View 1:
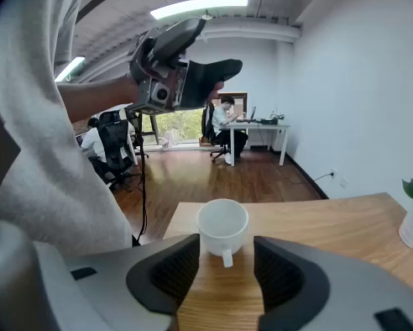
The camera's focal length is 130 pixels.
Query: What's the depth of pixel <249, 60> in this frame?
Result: Roughly 232 cm.
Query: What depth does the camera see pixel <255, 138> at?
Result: It's about 312 cm away.
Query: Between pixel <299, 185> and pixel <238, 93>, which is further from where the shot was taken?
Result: pixel <238, 93>
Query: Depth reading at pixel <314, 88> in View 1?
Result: About 131 cm from the camera.
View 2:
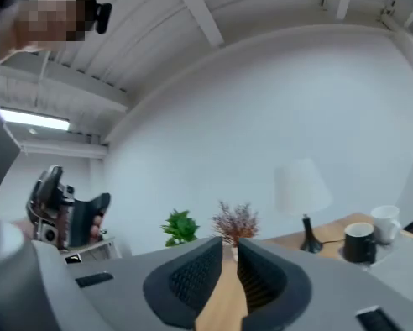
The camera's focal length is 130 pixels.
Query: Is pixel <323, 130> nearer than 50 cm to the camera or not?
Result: No
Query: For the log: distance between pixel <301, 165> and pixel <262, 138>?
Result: That's roughly 81 cm.
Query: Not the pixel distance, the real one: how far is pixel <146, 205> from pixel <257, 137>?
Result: That's roughly 178 cm.
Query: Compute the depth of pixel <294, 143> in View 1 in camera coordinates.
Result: It's 203 cm away.
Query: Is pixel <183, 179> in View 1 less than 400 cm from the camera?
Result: Yes
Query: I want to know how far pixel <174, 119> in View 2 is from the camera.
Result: Approximately 161 cm.
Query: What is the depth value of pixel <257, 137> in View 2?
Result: Depth: 111 cm.
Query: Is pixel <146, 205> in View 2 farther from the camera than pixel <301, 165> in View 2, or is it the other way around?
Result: Pixel <146, 205> in View 2 is more distant.
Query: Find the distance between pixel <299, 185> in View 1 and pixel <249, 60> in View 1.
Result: Roughly 286 cm.
